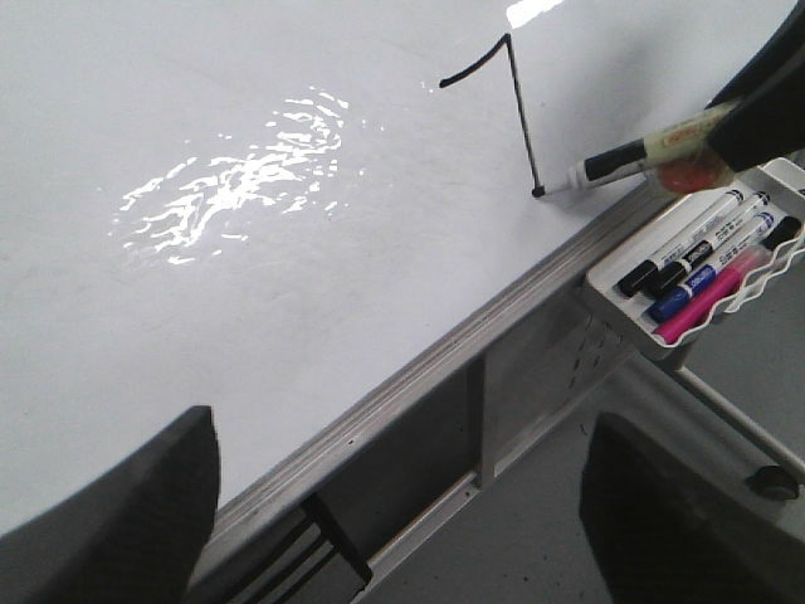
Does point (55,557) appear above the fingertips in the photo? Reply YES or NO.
NO.
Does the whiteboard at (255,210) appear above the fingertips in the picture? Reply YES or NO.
YES.
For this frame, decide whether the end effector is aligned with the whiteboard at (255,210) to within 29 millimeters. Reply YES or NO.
NO.
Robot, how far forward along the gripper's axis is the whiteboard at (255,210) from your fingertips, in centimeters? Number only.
15.2
